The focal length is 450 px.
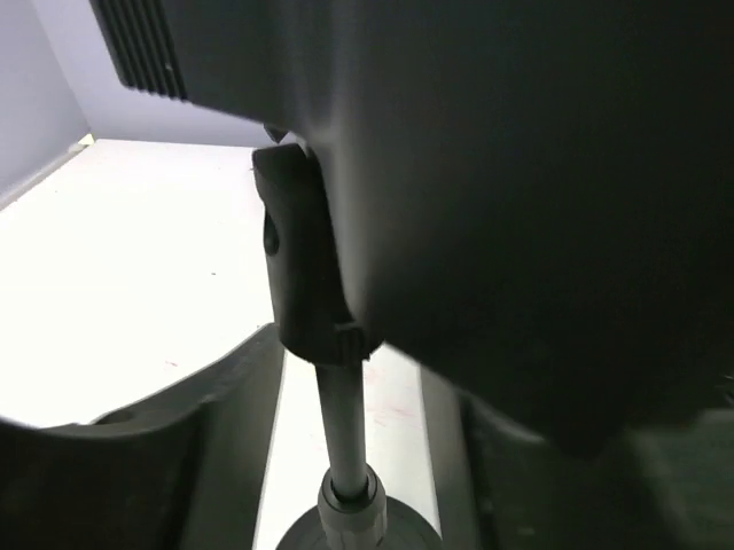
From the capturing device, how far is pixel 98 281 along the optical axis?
448 mm

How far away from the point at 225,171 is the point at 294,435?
0.42 meters

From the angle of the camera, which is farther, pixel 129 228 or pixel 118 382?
pixel 129 228

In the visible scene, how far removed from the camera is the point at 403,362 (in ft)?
1.23

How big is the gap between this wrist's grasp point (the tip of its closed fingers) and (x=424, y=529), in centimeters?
18.3

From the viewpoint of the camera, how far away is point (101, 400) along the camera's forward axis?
0.35m

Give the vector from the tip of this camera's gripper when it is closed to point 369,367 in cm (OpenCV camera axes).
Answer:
(0.6, 5.3, 22.2)

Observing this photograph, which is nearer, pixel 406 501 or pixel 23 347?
pixel 406 501

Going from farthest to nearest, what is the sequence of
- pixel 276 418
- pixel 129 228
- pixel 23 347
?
pixel 129 228 → pixel 23 347 → pixel 276 418

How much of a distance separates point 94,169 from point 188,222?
0.714 feet

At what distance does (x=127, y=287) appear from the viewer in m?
0.44

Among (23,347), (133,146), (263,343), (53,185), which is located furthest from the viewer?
(133,146)

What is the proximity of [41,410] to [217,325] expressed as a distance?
14.3 cm

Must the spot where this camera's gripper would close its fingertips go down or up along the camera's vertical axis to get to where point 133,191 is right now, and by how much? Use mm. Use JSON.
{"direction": "up", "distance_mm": 133}

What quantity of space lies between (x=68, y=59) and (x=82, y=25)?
0.06 meters

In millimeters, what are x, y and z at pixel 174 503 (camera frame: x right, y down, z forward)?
(-29, 33, 67)

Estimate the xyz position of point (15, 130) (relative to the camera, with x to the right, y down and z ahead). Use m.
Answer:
(-0.471, -0.200, 0.591)

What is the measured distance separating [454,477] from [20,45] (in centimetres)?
77.6

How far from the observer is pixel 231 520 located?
0.09 meters

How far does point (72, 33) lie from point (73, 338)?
1.600ft

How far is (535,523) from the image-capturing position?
54 millimetres

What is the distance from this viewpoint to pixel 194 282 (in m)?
0.45

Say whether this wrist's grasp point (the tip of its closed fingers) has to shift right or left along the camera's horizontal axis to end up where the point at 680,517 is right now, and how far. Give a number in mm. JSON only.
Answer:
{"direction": "right", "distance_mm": 27}

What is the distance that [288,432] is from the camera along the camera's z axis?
0.33m

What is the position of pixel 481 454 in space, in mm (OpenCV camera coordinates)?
(16, 26, 66)

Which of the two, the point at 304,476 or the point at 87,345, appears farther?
the point at 87,345

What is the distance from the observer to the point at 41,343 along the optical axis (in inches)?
15.27
